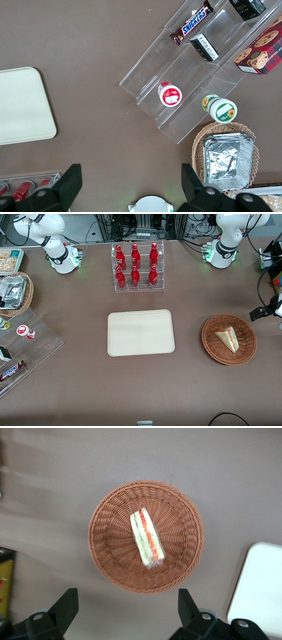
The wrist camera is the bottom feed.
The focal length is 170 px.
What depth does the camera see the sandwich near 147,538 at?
38.9 cm
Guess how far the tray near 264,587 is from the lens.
50.2 cm
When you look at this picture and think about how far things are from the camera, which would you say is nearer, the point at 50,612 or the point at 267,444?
the point at 50,612
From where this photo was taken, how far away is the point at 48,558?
50.9 cm
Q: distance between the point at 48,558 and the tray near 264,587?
64.9 cm
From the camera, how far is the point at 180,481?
45.9 cm
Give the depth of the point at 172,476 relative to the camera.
45.7 cm
